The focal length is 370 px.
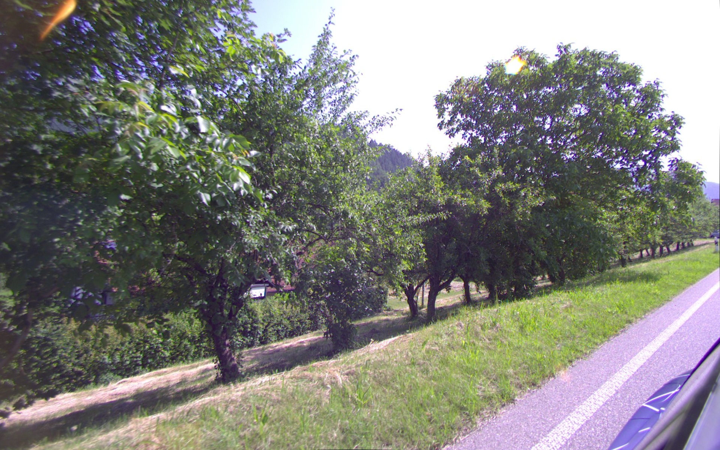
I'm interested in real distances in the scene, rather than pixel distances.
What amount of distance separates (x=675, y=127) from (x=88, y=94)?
14823 millimetres

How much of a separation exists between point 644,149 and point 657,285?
13.7 ft

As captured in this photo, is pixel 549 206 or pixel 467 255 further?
pixel 549 206

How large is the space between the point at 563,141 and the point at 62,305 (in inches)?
1293

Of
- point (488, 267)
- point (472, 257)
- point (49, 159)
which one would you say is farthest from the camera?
point (472, 257)

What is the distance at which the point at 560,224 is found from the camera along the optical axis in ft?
36.3

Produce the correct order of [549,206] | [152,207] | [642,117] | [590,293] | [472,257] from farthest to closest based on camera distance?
1. [642,117]
2. [549,206]
3. [472,257]
4. [590,293]
5. [152,207]

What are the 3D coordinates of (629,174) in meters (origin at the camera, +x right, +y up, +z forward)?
(8.03, 1.29, 10.90)

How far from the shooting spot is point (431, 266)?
1196cm

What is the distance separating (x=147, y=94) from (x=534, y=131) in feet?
36.4

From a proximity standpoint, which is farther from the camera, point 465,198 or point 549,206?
point 549,206

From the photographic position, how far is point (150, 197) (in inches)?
156

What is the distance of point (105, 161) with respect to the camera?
2.95m

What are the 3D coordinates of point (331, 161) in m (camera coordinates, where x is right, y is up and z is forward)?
(-0.36, 0.85, 5.62)

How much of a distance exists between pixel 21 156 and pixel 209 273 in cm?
431

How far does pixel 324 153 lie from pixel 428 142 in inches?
218

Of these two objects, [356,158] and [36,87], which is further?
[356,158]

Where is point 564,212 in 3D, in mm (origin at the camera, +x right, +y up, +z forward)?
(6052, 235, 10758)

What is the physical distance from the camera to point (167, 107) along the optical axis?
3.38m

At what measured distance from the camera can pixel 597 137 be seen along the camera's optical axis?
441 inches

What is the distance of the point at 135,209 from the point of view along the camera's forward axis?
13.8 feet

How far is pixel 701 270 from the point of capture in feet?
40.7

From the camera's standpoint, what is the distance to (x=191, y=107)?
349cm
